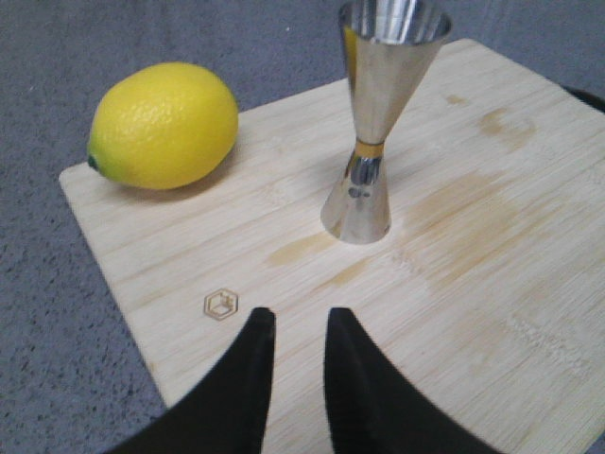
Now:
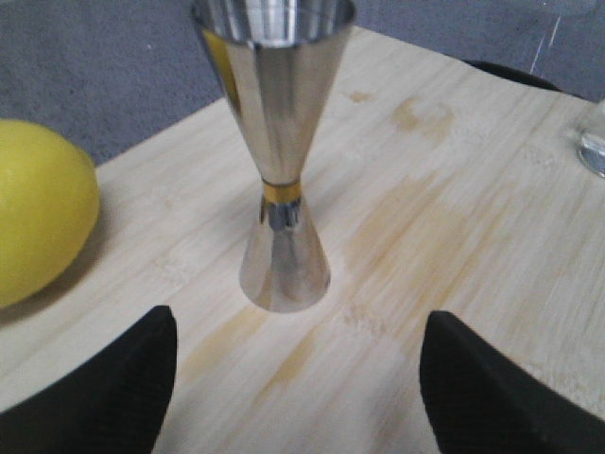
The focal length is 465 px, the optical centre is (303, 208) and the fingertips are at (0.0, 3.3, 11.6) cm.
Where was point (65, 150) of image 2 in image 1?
[224, 93]
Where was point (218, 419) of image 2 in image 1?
[287, 293]
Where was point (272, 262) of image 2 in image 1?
[348, 203]
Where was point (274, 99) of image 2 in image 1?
[379, 80]
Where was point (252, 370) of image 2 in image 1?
[317, 271]
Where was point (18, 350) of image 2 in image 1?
[165, 220]
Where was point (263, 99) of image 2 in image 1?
[371, 78]
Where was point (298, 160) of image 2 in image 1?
[385, 128]
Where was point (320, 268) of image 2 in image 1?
[384, 218]
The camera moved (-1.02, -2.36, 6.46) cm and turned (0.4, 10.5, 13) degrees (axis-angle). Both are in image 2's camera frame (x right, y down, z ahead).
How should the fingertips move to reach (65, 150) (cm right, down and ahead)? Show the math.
In image 1: (224, 93)
Lens distortion: small
Corrected for the turn = (224, 93) rotated by (-0.4, -10.5, -13) degrees = (108, 122)
Disparity in x = 108 - 65 = 43 px
Pixels from centre = 108 - 303 = -195 px
Depth = (focal length * move right - pixels from centre * move ahead) / disparity = (465 * (-1.02) - (-195) * 6.46) / 43 = (-474.3 - (-1259.7)) / 43 = 785.4 / 43 = 18.3 cm
Right of the camera: about -9.2 cm
Down from the camera: about -2.2 cm
From the fingertips = (right, down, depth) - fingertips = (-9.2, -2.2, 18.3) - (0.0, 3.3, 11.6) = (-9.2, -5.5, 6.7) cm
Between the fingers? no
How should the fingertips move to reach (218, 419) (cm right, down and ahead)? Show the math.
In image 1: (287, 293)
Lens distortion: small
Corrected for the turn = (287, 293) rotated by (-0.4, -10.5, -13) degrees = (221, 309)
Disparity in y = 309 - 419 = -110 px
Pixels from centre = 309 - 208 = 101 px
Depth = (focal length * move down - pixels from centre * move ahead) / disparity = (465 * (-2.36) - 101 * 6.46) / (-110) = (-1097.4 - 652.46) / (-110) = -1749.86 / (-110) = 15.9 cm
Right of the camera = (x - centre x) * depth / focal length = (218 - 303) * 15.9 / 465 = -2.9 cm
Down from the camera = (y - centre y) * depth / focal length = (419 - 208) * 15.9 / 465 = 7.2 cm
From the fingertips = (right, down, depth) - fingertips = (-2.9, 7.2, 15.9) - (0.0, 3.3, 11.6) = (-2.9, 3.9, 4.3) cm
Between the fingers? no
